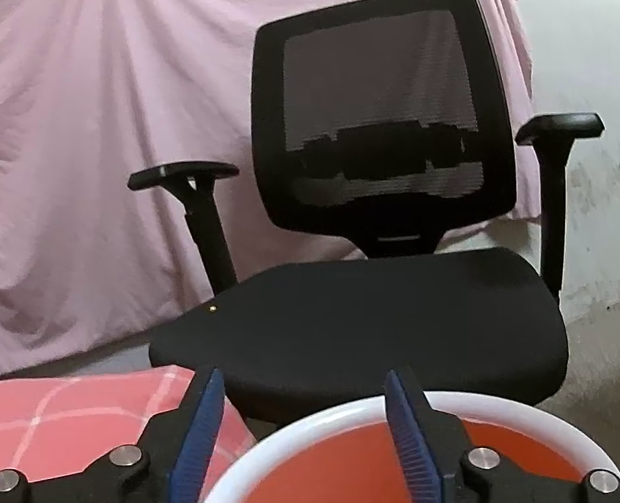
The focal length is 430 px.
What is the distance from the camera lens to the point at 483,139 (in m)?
0.645

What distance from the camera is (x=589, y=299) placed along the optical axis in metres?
1.322

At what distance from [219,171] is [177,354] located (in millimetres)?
332

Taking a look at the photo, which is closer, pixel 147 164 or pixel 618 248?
pixel 147 164

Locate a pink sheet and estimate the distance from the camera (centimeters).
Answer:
(110, 137), 96.1 centimeters

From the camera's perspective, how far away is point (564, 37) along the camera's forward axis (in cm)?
111.7

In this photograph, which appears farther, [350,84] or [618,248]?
[618,248]

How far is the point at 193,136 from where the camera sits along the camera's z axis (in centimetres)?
98.9

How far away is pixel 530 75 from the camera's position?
3.518ft

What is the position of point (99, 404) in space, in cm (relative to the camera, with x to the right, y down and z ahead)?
(-17.1, 12.5, 30.0)

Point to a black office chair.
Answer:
(372, 254)

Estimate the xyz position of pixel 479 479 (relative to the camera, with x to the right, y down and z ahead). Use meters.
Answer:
(0.033, 0.044, 0.068)

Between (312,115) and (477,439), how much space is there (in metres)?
0.627

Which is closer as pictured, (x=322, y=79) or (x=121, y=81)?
(x=322, y=79)

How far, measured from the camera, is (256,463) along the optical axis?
288 millimetres

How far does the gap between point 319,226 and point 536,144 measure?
0.457 meters

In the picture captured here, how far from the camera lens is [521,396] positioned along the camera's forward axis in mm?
321

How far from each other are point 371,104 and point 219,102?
1.420ft

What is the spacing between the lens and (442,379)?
348 millimetres
